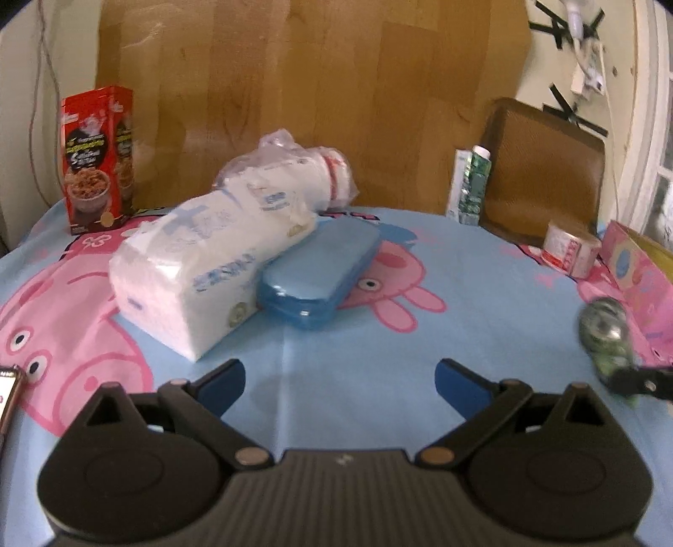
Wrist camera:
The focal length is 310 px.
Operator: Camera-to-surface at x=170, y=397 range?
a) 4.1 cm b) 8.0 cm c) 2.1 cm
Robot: b
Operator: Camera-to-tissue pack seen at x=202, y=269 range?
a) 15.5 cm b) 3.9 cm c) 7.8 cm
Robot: a
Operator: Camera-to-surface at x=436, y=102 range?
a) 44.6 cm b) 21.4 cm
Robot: a
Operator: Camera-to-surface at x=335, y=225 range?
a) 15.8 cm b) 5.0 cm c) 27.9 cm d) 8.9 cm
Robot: c
